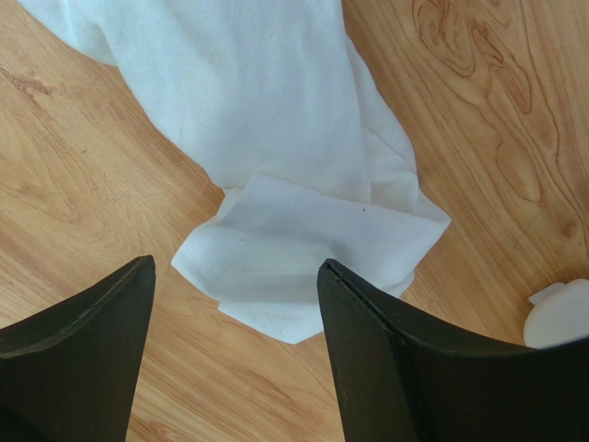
Which side of the fingers is the white cloth at (245, 72) on, and how far over? Answer in a sentence.
The lateral shift required before the jaws line up with the white cloth at (245, 72) is 4 mm to the right.

Tell me how much farther the gripper must advance to line up with the white cloth at (245, 72). Answer in a sentence.
Looking down the gripper's axis, the fingertips are behind the white cloth at (245, 72) by 51 mm.

